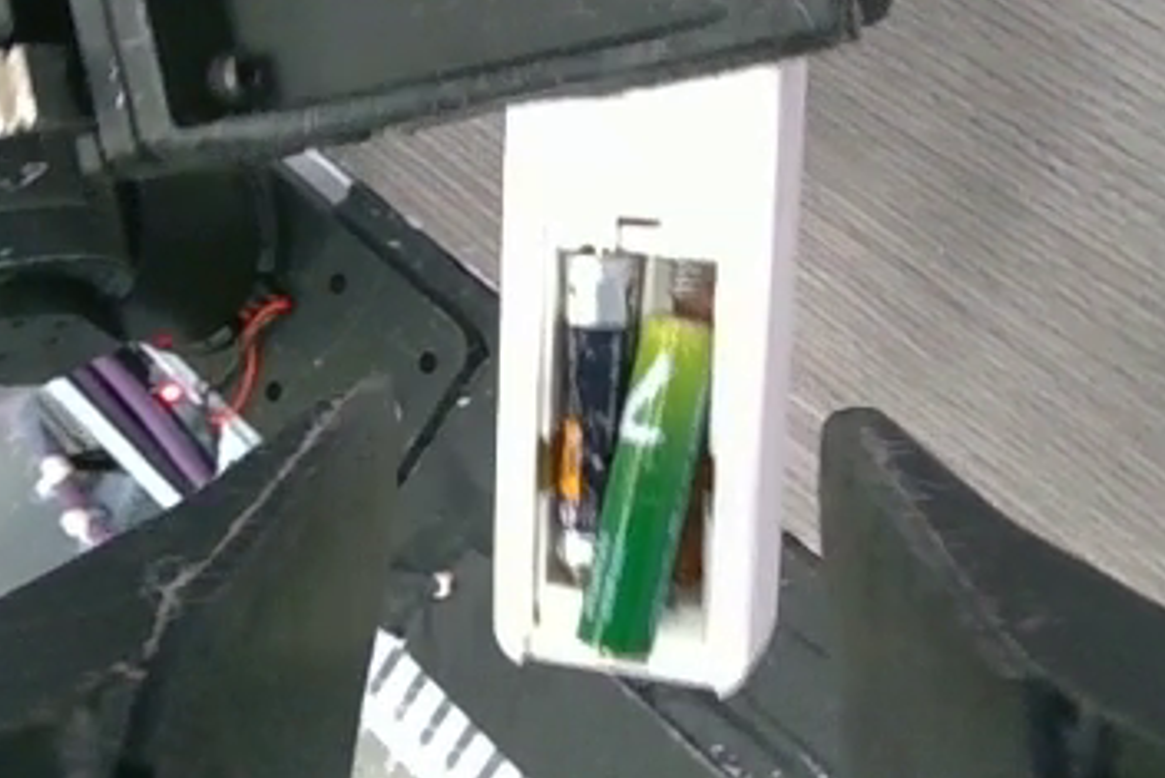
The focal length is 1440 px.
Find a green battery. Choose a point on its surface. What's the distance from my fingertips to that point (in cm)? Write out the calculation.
Where the fingertips would meet: at (600, 435), depth: about 14.9 cm
Green battery: at (666, 402), depth: about 17.8 cm
Forward = object depth - fingertip depth = 17.8 - 14.9 = 2.9 cm
Right of the fingertips: about 0.8 cm
Down from the fingertips: about -0.1 cm
Distance = sqrt(forward^2 + right^2 + down^2) = sqrt(2.9^2 + 0.8^2 + (-0.1)^2) = 3.0 cm
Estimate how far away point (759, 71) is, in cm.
17.1
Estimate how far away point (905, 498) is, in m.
0.112
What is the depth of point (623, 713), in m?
0.391
